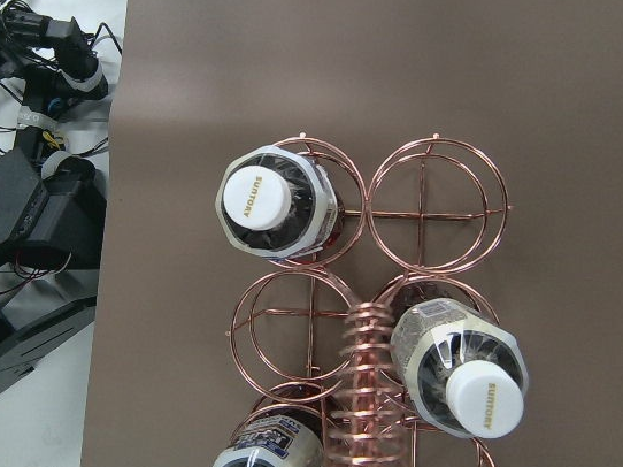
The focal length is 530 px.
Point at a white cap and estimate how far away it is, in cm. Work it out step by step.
Location: (483, 396)
Edge pixels: (457, 420), (510, 377)
Size in the image = sqrt((510 - 457)^2 + (420 - 377)^2) = 68 px
True size: about 2.9 cm
Depth = focal length * true size / size in the image = 530 * 2.9 / 68 = 22.6 cm
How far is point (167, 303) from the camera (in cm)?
47.8
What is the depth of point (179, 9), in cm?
49.0
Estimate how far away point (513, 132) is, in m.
0.44
